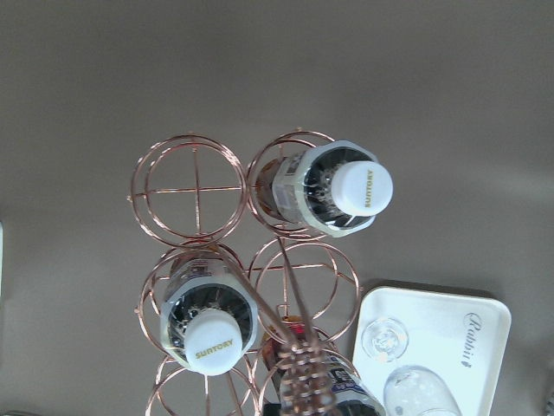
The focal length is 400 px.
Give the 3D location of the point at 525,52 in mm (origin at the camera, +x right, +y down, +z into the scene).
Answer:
(344, -220, 557)

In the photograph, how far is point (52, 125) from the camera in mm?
545

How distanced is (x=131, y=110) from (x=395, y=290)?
0.453 m

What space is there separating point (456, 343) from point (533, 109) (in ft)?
1.192

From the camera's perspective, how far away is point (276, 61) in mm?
545

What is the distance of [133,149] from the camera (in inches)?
21.87

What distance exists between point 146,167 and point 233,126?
13.3 centimetres

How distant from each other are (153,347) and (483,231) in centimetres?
52.0

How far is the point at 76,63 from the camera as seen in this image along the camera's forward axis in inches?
21.01

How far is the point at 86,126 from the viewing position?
1.797 ft

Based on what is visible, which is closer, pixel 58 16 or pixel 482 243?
pixel 58 16

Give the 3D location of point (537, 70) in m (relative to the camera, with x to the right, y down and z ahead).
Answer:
(0.365, -0.196, 0.562)

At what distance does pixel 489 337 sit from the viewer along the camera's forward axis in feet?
2.027

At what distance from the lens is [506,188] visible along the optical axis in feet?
1.925

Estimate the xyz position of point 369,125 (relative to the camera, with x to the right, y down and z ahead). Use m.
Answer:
(0.128, -0.119, 0.564)

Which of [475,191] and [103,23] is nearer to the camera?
[103,23]

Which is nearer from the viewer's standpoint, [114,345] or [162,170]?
[162,170]

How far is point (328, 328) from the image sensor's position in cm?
61.1

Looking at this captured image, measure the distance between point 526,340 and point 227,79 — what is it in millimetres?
602

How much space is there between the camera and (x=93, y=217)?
1.863ft

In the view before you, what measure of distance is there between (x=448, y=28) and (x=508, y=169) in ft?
0.712
